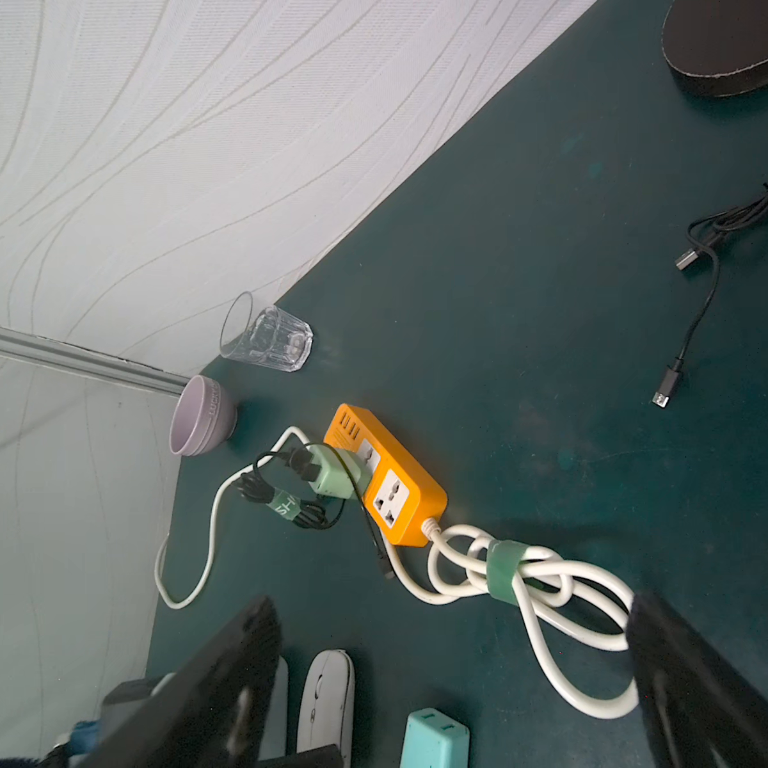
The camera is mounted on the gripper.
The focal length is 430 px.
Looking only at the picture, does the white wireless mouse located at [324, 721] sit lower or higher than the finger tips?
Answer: In the picture, the white wireless mouse located at [324, 721] appears lower than the finger tips.
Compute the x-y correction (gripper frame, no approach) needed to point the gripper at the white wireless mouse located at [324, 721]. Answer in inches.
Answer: It's 4.0 in left and 12.1 in down.
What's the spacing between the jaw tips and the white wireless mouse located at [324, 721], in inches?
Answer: 13.8 in, roughly.
